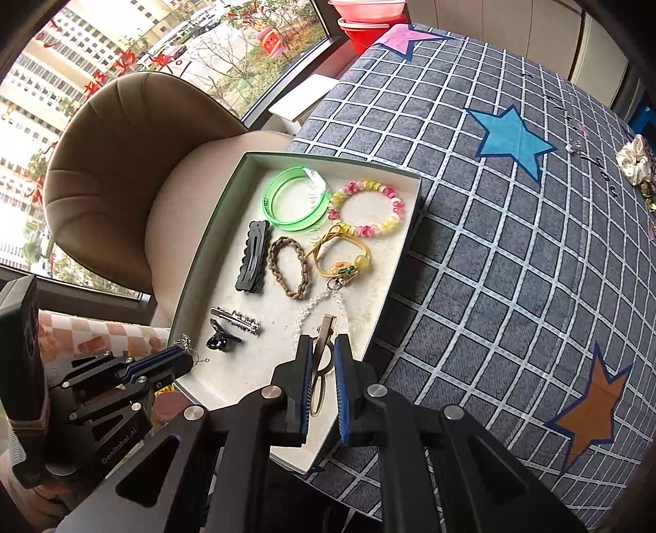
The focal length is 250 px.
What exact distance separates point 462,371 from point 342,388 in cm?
16.6

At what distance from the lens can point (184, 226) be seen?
508mm

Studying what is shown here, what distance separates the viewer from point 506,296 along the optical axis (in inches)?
7.27

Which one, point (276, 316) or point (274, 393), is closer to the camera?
point (274, 393)

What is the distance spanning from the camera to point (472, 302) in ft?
0.642

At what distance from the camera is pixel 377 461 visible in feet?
0.628

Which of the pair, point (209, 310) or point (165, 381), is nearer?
point (165, 381)

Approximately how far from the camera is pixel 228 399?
0.825 ft

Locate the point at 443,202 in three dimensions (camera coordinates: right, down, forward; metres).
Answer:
(0.121, -0.076, 0.221)

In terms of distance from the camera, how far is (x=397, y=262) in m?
0.191

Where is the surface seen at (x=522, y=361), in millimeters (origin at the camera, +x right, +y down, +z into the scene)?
(184, 75, 167)

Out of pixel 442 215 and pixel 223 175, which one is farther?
pixel 223 175

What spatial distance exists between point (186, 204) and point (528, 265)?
644 millimetres

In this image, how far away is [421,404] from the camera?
192mm

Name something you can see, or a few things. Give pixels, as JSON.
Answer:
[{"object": "cream scrunchie", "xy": [634, 162]}, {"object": "slim bronze hair clip", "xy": [318, 377]}]

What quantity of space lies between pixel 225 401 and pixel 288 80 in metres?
1.240

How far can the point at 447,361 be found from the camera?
19.3 centimetres
